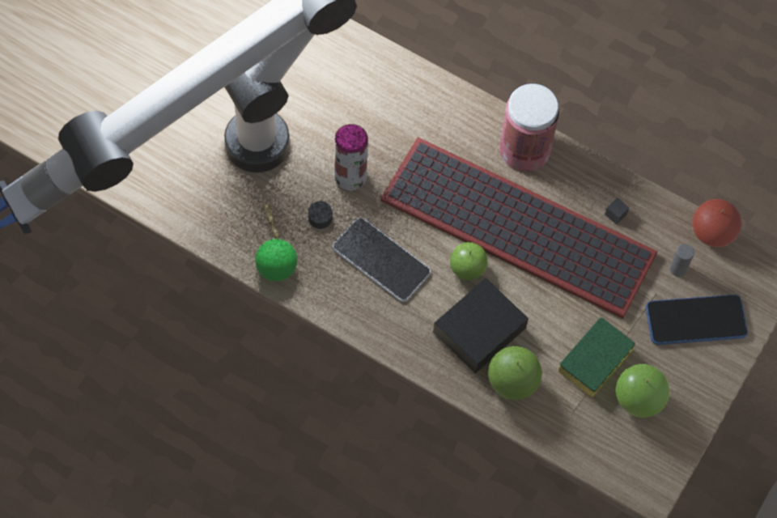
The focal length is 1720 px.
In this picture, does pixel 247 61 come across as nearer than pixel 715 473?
Yes

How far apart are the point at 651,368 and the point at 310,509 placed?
1.13 meters

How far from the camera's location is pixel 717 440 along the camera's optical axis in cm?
361.2

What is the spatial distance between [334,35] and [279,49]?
1.210ft

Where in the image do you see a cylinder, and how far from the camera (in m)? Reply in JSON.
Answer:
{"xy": [681, 260], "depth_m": 2.696}

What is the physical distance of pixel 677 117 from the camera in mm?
3945

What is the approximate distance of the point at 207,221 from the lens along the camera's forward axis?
276.9 cm

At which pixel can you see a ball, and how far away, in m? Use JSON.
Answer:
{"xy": [276, 260], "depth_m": 2.673}

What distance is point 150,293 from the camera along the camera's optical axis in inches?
146.48

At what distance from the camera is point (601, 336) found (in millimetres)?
2671

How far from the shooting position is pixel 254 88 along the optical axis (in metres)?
2.61

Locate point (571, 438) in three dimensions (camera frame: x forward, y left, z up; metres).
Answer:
(2.629, -0.280, -0.274)

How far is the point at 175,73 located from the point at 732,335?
3.132ft

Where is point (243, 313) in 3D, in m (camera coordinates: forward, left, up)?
(3.706, 0.313, -0.118)

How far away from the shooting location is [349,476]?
3.56 metres

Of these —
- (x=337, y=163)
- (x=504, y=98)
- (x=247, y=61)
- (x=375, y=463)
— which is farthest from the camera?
(x=504, y=98)

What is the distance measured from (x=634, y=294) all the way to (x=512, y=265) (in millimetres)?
197

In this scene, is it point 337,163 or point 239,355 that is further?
point 239,355

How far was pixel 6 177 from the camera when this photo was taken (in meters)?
3.83
